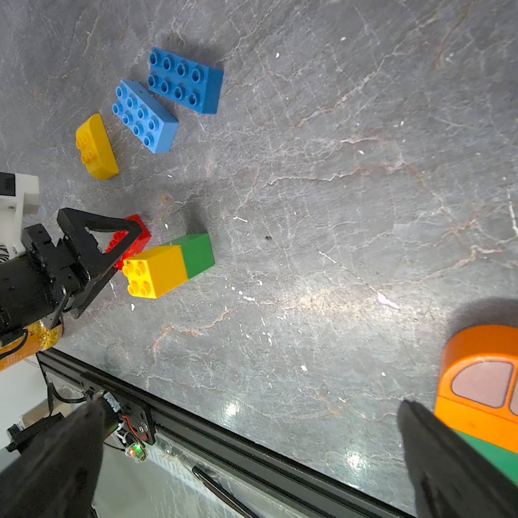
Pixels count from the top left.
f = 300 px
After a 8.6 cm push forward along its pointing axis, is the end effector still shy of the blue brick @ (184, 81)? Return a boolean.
true

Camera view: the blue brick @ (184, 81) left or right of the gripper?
left

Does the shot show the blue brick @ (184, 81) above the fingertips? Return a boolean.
true

